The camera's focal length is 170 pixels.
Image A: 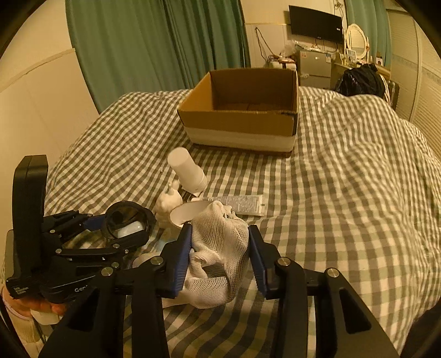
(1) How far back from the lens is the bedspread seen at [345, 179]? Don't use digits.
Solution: twenty centimetres
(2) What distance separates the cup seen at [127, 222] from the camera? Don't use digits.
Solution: nineteen centimetres
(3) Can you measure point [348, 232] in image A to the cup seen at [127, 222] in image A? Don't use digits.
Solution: twenty-five centimetres
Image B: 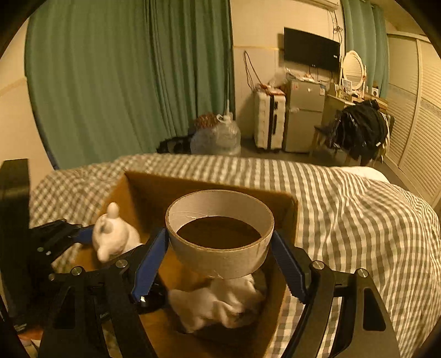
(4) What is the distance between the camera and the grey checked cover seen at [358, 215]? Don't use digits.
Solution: twenty centimetres
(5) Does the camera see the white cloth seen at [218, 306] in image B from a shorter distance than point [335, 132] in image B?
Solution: yes
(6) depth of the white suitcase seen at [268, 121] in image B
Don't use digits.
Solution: one hundred fifty-one centimetres
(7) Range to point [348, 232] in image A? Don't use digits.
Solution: twelve centimetres
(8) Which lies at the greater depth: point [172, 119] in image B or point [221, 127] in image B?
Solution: point [172, 119] in image B
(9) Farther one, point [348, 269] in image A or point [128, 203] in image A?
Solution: point [128, 203] in image A
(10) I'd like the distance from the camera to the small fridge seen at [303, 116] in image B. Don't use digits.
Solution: one hundred forty-five centimetres
